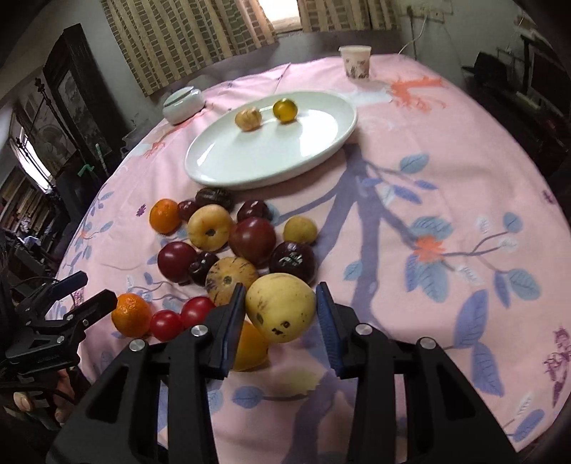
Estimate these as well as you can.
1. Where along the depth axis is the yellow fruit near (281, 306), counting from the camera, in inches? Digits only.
3.9
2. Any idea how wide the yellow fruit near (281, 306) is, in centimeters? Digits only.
3.5
